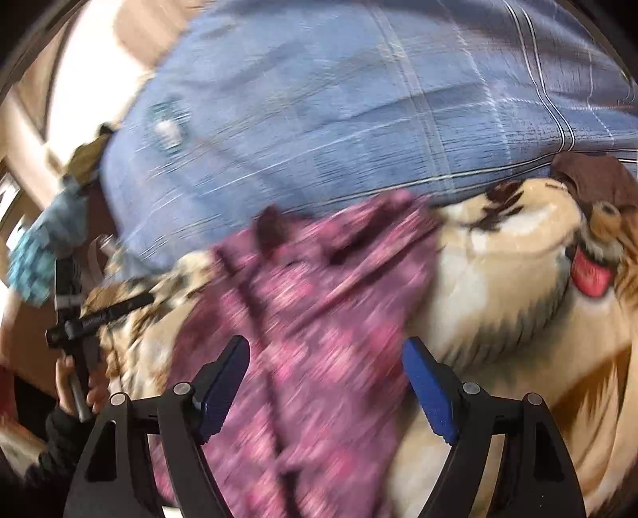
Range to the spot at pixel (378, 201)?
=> 23.6 cm
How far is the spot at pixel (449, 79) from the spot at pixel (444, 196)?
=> 12.7 cm
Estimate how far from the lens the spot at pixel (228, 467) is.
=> 19.4 cm
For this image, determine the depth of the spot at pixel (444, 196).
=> 22.6 cm
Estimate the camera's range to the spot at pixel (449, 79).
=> 15.8 cm
